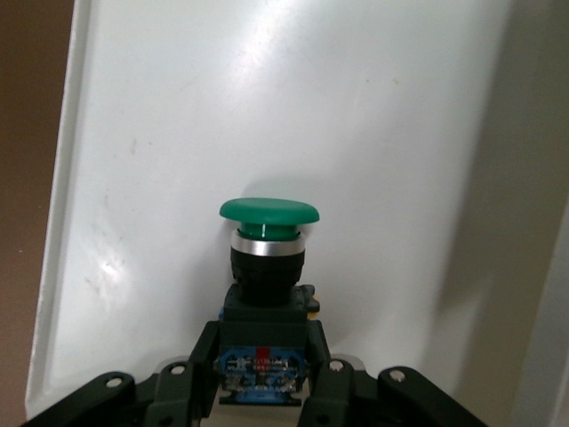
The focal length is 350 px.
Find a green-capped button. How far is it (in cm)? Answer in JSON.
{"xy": [273, 220], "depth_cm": 12.2}
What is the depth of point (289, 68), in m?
0.148
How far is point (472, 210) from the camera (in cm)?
16.0
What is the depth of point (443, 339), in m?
0.167
